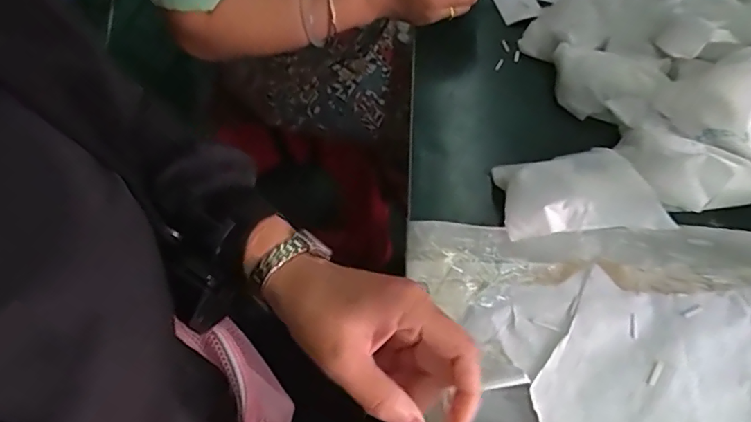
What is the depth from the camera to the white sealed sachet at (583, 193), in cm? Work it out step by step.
Edge pixels: (504, 223), (666, 211)
Real size across the view ≈ 13.9 cm
Apparent size = √((666 - 504)² + (223 - 211)²) = 162 px
Focal length ≈ 510 px
Distance = focal length × real size / apparent size = 510 × 13.9 / 162 = 43.8 cm
